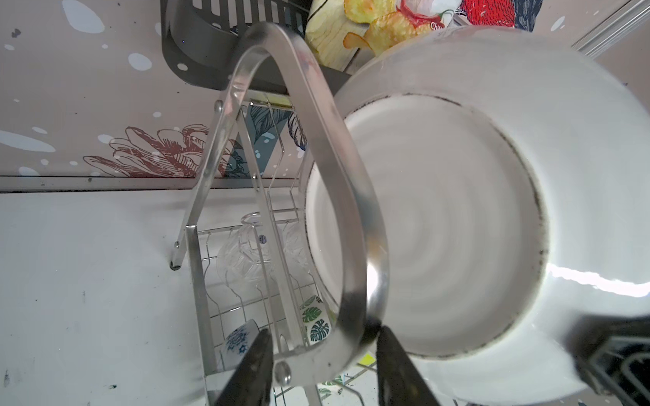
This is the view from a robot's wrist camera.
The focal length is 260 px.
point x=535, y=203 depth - 95 millimetres.
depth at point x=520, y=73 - 104 millimetres.
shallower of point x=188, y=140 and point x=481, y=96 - Point x=481, y=96.
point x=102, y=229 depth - 386 millimetres.
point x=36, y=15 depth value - 242 millimetres.
